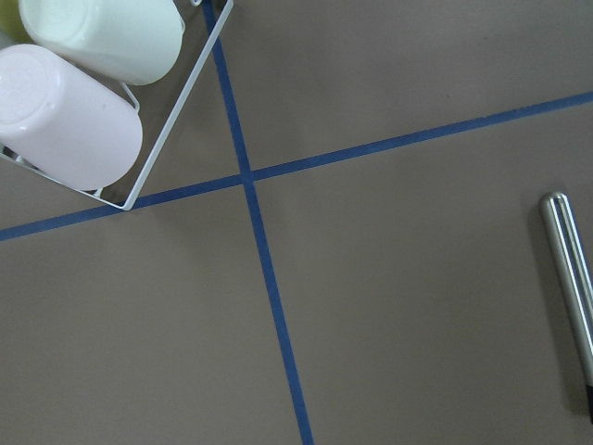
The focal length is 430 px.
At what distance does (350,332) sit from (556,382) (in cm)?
19.5

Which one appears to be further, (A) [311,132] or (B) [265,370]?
(A) [311,132]

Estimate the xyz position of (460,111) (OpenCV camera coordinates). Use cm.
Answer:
(15.6, -10.8, 41.2)

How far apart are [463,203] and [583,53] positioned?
205 millimetres

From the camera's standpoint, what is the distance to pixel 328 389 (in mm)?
372

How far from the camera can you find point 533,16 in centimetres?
43.1

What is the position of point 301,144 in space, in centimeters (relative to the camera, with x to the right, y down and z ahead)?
(0.4, -7.4, 39.5)

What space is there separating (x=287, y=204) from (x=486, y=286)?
0.20m

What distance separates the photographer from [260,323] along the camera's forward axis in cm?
37.4

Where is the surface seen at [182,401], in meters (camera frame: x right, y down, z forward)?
(-0.096, 0.148, 0.361)

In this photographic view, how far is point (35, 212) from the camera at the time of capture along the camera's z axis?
1.208ft

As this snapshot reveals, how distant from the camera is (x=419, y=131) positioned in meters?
0.41

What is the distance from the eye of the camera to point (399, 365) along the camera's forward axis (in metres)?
0.38

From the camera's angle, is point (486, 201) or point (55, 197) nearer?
point (55, 197)

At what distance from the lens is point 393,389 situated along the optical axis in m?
0.38

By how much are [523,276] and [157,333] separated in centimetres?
33.2

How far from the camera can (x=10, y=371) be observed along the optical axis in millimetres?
353

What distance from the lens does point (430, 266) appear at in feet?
1.29

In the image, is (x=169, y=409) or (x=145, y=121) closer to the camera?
(x=169, y=409)

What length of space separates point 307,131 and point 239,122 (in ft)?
0.20

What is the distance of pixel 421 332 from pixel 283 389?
13.1 cm
